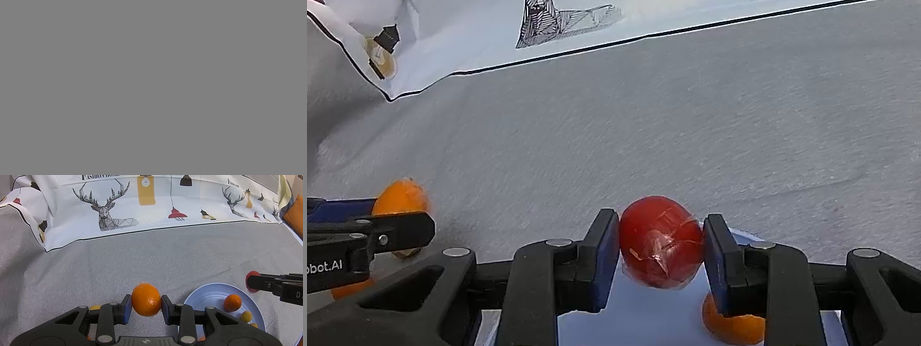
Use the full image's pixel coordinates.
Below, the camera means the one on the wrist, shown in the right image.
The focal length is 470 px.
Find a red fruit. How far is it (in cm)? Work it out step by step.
Pixel: (661, 250)
Opposite edges: (661, 196), (661, 289)
Size in pixels = 289 − 196 = 93 px
Real size ≈ 2.9 cm
Distance from the camera = focal length × real size / size in pixels = 470 × 2.9 / 93 = 14.7 cm
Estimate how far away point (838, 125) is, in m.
0.316
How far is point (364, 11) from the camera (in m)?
0.472
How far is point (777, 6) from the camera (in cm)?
44.0
